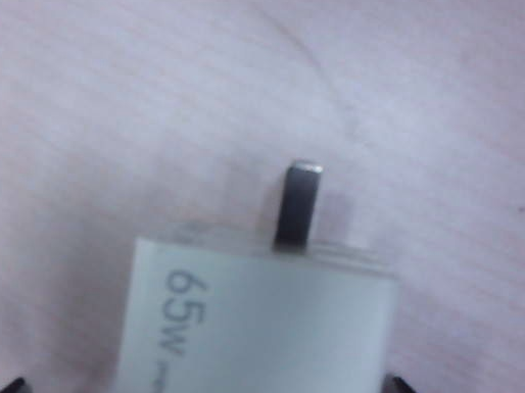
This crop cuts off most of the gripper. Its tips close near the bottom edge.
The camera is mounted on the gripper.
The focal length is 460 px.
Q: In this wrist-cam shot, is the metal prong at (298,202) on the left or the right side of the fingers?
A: right
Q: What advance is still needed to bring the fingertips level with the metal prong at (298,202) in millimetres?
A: 18 mm
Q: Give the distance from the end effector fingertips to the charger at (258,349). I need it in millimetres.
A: 34 mm
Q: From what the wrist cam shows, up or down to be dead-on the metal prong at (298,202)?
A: up
